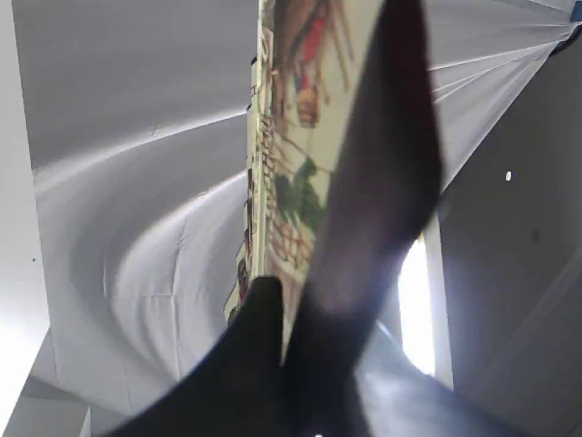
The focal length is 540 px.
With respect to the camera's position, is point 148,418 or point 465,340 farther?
point 465,340

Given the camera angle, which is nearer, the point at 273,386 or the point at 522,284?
the point at 273,386

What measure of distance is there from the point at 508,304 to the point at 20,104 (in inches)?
171.79

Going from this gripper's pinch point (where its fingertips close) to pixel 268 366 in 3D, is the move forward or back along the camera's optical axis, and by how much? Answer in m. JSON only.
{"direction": "back", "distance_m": 0.041}

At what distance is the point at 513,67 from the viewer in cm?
160.1

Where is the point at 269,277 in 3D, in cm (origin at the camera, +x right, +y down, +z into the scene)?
(-0.5, 1.3, 11.9)

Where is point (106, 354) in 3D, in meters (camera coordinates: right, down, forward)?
(-0.728, 0.532, 2.201)

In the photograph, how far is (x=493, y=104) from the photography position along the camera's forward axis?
1713 millimetres

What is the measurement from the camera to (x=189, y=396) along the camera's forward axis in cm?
7.3

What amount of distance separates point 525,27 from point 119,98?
3.642ft

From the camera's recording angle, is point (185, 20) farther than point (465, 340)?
No

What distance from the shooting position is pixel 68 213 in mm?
1752

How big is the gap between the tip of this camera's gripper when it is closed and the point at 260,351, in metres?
0.038

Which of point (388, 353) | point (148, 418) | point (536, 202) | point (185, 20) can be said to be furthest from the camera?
point (536, 202)

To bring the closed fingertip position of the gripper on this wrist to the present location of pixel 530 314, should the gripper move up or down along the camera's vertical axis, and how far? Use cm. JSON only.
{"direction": "down", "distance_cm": 69.8}

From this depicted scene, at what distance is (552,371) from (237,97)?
12.640 ft

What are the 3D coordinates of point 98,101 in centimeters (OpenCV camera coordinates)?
(-51.2, -31.1, 144.4)

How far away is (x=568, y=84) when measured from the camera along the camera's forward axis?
3.549 m

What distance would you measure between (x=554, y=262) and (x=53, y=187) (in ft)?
11.504

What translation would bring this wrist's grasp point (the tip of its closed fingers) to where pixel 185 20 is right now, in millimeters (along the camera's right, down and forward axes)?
(-258, -505, 1188)

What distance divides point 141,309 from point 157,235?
413 millimetres

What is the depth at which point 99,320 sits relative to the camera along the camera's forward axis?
2.146 metres

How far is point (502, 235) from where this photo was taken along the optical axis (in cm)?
436.4

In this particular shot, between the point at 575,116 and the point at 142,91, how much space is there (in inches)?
122.43

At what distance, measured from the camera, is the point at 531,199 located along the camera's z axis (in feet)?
13.367

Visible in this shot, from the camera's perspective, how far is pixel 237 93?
150.5cm

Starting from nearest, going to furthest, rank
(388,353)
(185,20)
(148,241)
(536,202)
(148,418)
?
(148,418), (388,353), (185,20), (148,241), (536,202)
